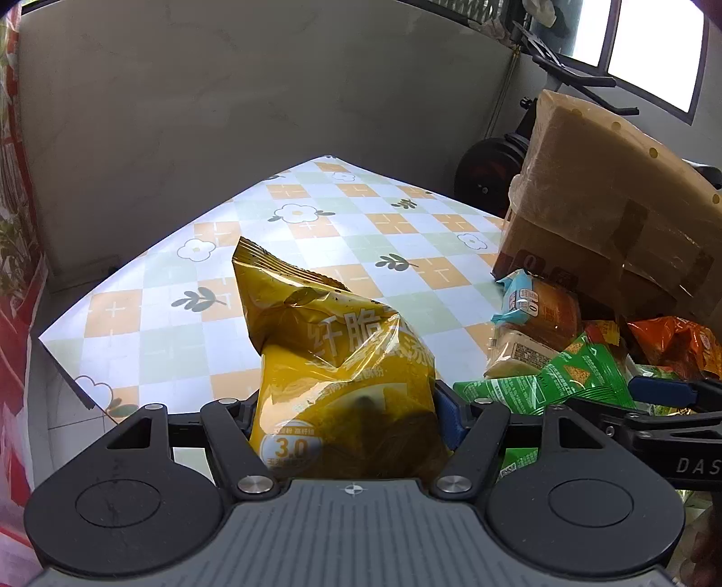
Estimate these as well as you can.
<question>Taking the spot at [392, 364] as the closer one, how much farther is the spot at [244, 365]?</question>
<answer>93 millimetres.</answer>
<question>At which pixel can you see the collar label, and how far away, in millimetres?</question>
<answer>Not in frame.</answer>
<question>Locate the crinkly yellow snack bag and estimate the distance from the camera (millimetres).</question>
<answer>[334, 361], 116 millimetres</answer>
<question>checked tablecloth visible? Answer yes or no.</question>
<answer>Yes.</answer>
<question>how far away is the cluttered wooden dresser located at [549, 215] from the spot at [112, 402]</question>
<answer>No cluttered wooden dresser visible.</answer>
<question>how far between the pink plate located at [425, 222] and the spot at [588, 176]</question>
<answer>Pink plate not visible.</answer>
